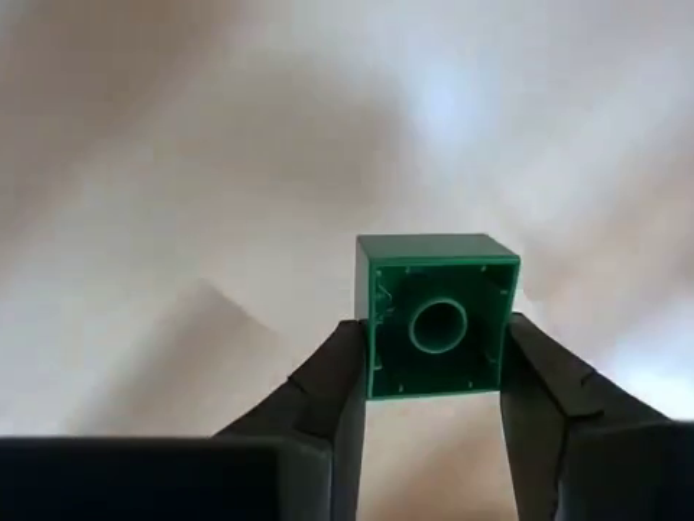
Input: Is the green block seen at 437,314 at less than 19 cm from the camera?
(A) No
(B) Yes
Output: B
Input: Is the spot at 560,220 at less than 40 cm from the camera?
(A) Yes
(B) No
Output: A
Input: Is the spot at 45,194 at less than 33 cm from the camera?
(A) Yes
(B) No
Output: A
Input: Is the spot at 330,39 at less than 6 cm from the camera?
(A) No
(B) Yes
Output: A
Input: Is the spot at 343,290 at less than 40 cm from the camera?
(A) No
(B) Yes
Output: B
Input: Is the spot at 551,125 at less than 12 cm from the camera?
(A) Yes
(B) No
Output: B
